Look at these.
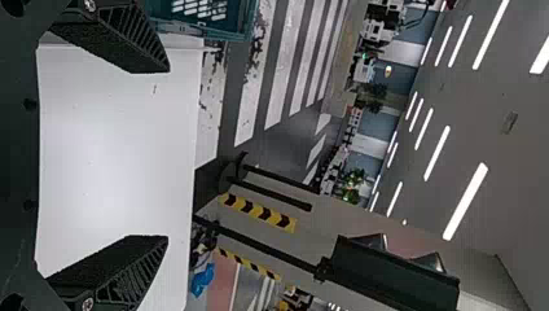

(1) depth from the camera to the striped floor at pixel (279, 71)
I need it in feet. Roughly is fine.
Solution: About 11 feet
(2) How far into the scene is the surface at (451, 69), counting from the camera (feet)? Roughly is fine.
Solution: About 23 feet
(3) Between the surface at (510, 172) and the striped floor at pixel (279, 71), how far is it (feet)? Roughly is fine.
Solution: About 9 feet
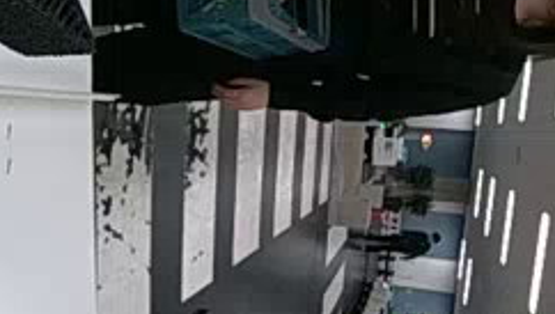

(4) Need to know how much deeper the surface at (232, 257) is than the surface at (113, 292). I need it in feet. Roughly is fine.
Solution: About 4 feet
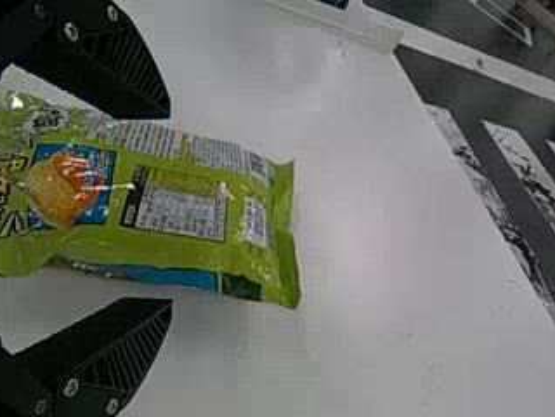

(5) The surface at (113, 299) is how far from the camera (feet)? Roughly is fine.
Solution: About 1 foot
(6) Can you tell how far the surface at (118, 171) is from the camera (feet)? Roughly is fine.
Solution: About 1 foot
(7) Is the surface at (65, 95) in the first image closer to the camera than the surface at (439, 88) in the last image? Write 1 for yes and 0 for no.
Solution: 1
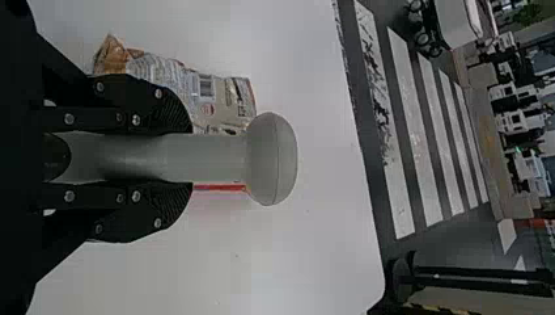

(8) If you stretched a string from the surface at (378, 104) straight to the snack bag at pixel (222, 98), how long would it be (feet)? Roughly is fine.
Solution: About 8 feet
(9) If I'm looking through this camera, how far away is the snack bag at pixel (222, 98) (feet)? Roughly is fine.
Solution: About 1 foot
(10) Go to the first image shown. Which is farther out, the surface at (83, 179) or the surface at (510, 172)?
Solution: The surface at (510, 172)
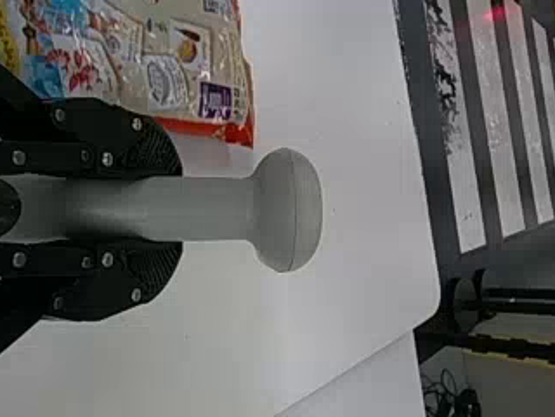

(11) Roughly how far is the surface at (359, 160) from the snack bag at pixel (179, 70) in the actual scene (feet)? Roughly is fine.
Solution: About 1 foot
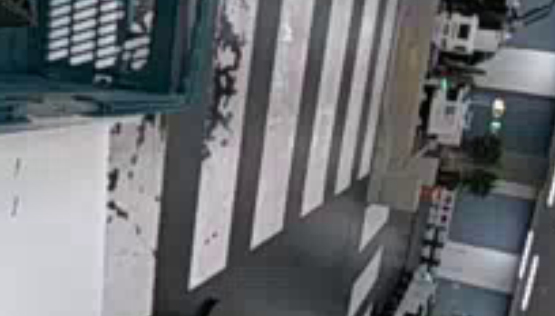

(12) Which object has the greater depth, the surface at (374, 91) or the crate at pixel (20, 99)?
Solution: The surface at (374, 91)
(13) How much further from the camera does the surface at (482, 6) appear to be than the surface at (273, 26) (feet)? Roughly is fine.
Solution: About 19 feet
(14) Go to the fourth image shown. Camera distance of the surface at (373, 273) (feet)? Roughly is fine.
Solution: About 2 feet
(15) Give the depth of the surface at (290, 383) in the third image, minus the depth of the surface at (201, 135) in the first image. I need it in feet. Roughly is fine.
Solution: -6 feet
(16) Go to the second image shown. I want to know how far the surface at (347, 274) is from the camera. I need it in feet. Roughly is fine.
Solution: About 30 feet
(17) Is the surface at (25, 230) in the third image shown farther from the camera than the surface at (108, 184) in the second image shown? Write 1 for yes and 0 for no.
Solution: 0
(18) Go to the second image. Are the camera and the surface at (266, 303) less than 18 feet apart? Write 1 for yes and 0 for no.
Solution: 1
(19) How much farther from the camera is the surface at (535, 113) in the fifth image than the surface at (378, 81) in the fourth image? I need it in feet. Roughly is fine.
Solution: 3 feet
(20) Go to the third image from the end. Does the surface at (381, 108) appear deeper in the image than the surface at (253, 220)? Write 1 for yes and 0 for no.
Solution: 1
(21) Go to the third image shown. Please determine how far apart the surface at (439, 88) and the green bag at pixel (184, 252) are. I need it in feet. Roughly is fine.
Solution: About 10 feet
